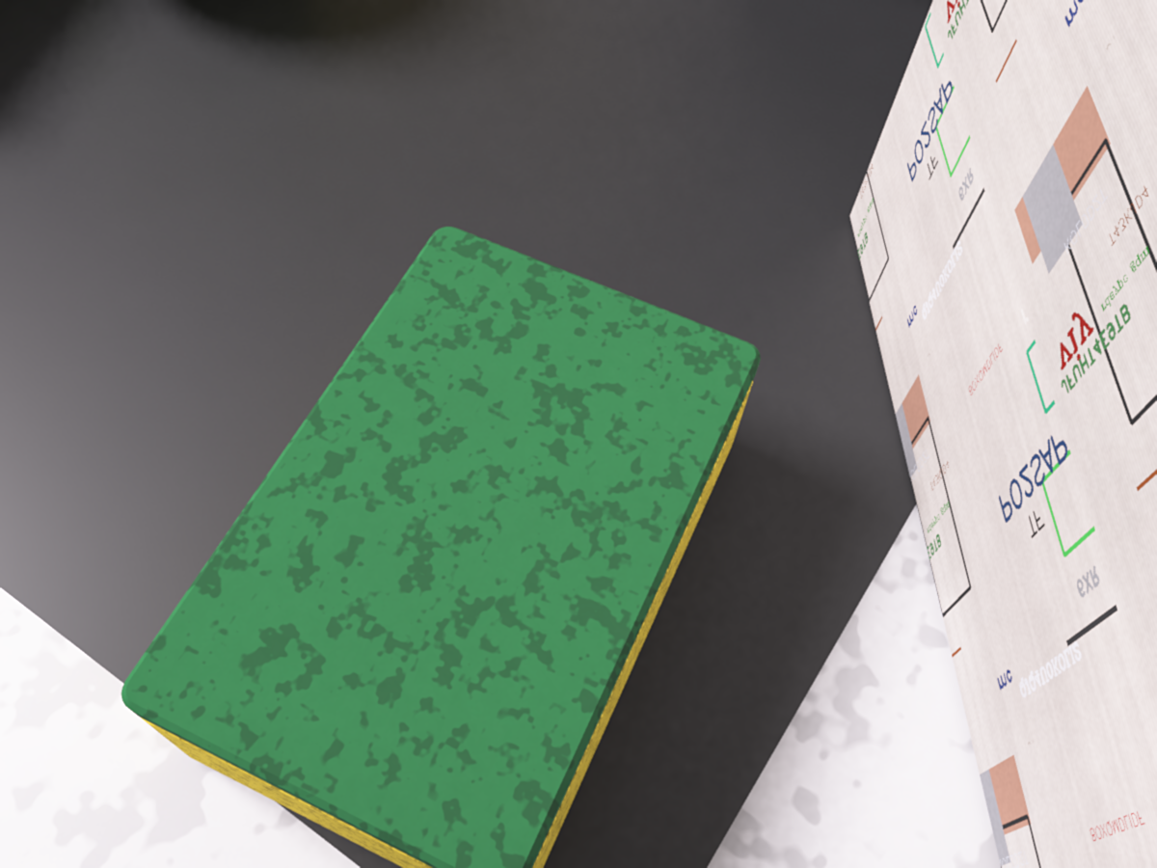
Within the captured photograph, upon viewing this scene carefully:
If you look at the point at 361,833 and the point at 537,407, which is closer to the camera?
the point at 361,833

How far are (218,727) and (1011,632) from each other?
127mm

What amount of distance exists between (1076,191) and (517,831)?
121 millimetres

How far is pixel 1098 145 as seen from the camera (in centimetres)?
14.6

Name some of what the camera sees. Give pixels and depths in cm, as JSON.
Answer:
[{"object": "sponge", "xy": [454, 560], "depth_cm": 17.1}]

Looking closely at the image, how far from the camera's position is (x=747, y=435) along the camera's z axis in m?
0.225

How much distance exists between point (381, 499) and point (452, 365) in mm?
28

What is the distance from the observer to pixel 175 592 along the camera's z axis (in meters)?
0.203

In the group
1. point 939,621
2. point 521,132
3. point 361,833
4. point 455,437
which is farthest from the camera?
point 521,132

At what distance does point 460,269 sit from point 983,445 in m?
0.099

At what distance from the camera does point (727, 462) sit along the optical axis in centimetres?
22.1

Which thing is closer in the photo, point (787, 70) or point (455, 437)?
point (455, 437)

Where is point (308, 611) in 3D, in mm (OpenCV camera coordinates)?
(-42, 28, 166)

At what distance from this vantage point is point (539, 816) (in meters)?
0.153

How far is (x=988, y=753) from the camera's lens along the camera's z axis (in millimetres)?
187

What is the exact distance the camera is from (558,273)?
200 millimetres

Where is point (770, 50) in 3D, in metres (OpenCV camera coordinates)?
(0.051, -0.101, 0.282)

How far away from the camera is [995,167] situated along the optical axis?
0.177m
